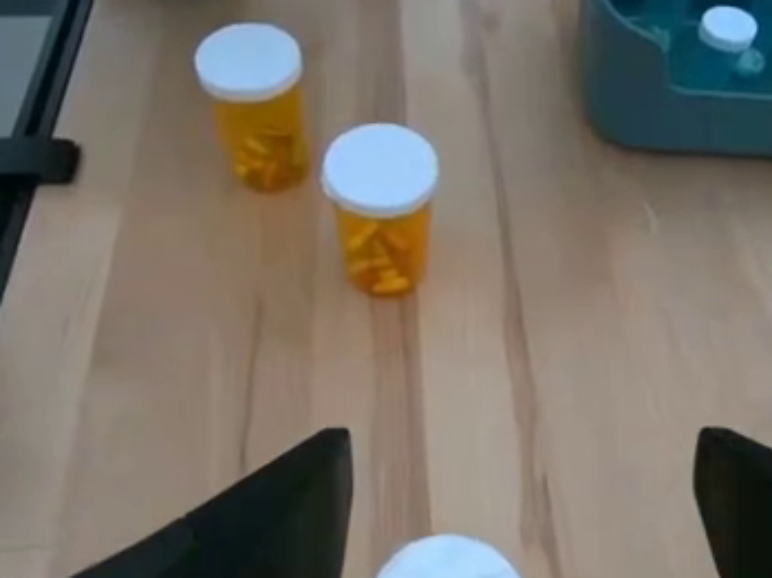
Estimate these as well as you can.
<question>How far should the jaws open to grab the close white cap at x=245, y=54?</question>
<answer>2 inches</answer>
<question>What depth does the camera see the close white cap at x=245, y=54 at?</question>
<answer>12 inches</answer>
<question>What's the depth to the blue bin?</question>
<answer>14 inches</answer>
